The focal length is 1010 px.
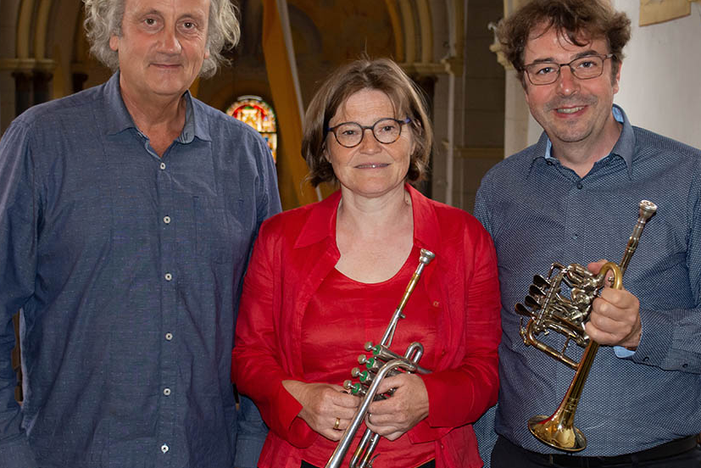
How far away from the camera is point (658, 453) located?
7.17ft

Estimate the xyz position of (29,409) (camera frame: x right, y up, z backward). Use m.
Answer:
(-0.75, -0.41, -2.34)

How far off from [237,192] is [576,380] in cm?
91

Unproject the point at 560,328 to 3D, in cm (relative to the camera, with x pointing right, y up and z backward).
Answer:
(44, -20, -209)

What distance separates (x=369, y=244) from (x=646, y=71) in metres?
5.27

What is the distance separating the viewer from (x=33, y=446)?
2309 mm

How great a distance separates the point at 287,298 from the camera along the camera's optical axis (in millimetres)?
2292

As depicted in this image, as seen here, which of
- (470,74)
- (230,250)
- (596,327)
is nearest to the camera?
(596,327)

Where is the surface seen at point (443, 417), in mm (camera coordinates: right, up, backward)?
(200, -394, -2160)

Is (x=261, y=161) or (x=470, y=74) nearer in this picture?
(x=261, y=161)

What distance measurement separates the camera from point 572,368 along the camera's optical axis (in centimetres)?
219

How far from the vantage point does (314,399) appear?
213cm

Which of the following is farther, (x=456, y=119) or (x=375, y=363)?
(x=456, y=119)

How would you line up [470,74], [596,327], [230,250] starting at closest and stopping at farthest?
[596,327], [230,250], [470,74]

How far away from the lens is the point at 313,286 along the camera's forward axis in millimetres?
2261

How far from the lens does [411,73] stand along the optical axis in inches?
709

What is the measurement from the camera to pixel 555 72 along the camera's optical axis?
7.28 ft

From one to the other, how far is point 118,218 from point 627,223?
1138mm

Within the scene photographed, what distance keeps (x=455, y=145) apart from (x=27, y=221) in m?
13.5

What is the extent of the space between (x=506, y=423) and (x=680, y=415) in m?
0.38

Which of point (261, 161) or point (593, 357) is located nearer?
point (593, 357)

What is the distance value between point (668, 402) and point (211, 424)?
1.03 m

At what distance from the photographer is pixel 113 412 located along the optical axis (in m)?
2.26
